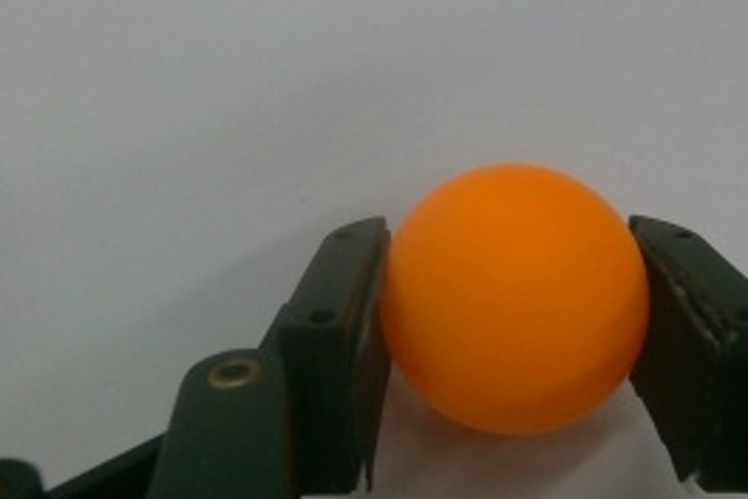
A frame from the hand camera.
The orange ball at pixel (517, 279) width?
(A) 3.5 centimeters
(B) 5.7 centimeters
(A) 3.5 centimeters
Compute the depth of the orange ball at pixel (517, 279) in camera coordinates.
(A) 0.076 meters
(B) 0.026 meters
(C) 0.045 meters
(A) 0.076 meters
